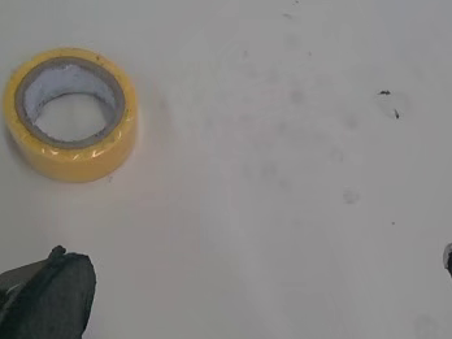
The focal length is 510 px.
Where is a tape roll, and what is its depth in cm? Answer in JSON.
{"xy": [72, 113], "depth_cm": 19.2}
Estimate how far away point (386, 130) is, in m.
0.22
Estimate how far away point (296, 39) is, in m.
0.23
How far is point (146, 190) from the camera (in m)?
0.19
